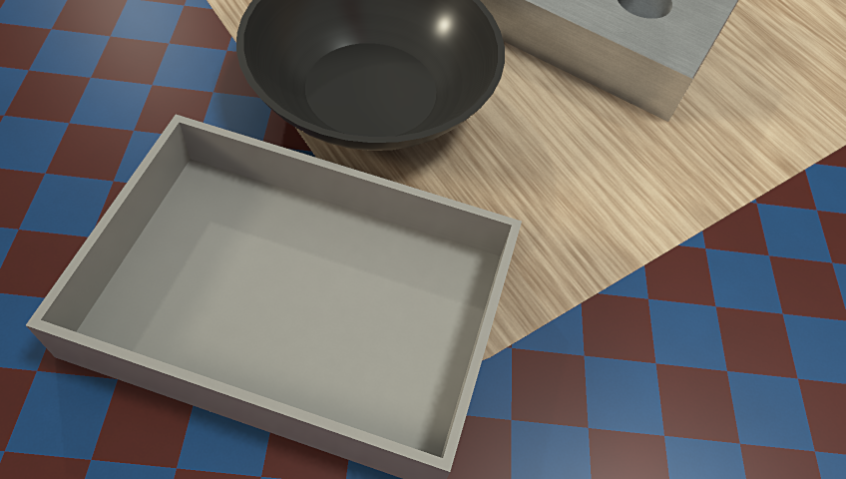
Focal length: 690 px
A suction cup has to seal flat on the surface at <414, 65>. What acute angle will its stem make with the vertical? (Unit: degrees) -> ~0 deg
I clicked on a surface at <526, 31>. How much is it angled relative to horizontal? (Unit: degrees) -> ~90 deg
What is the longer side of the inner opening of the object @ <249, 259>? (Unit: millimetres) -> ~135 millimetres
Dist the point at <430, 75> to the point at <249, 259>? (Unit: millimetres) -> ~126 millimetres
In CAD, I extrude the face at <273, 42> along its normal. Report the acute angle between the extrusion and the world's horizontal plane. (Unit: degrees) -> ~38 deg
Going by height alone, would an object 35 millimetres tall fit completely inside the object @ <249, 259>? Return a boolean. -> false
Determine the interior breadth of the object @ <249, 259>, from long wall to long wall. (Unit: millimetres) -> ~91 millimetres
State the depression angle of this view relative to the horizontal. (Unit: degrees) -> ~57 deg
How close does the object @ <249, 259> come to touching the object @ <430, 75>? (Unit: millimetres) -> ~9 millimetres
